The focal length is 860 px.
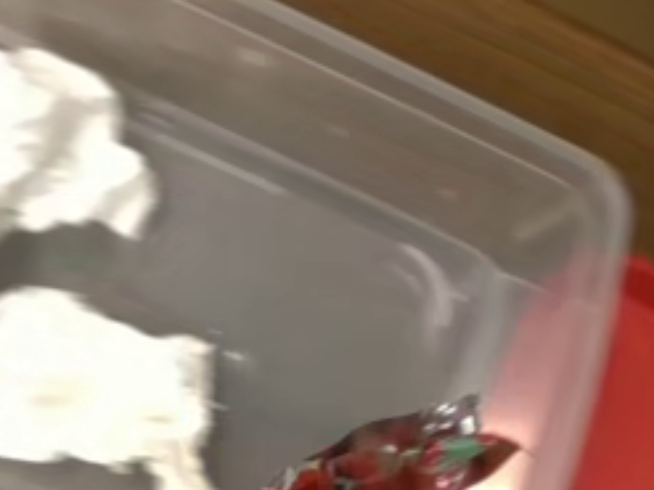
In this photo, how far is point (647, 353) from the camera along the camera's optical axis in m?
0.390

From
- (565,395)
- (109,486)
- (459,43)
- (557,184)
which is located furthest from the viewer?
(459,43)

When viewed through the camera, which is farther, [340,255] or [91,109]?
[340,255]

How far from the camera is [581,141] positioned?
1.367 ft

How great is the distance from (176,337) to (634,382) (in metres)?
0.206

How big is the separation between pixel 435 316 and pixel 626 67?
0.558ft

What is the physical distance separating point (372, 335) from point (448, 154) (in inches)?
3.63

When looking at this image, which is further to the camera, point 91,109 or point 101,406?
point 91,109

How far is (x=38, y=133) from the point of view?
312 millimetres

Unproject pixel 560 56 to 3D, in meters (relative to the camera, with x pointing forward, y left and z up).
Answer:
(0.427, -0.114, 0.091)

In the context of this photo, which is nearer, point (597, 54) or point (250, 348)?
point (250, 348)

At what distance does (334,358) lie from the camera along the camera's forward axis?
35.6 centimetres

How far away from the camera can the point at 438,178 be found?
328 mm

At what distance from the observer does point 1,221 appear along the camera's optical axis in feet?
1.026

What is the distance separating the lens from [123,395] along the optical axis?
0.302m

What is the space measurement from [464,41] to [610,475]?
212 mm

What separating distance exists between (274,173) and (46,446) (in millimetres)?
143

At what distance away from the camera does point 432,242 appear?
14.75 inches

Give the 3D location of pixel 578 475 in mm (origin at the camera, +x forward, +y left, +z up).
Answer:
(367, -111, -101)

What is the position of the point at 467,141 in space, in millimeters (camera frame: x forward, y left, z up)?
(296, -48, 35)

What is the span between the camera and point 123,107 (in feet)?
1.171

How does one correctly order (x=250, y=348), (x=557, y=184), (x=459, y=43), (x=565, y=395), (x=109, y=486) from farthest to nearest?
(x=459, y=43) > (x=250, y=348) > (x=109, y=486) > (x=557, y=184) > (x=565, y=395)

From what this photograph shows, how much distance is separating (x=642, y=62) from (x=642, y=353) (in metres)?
0.150
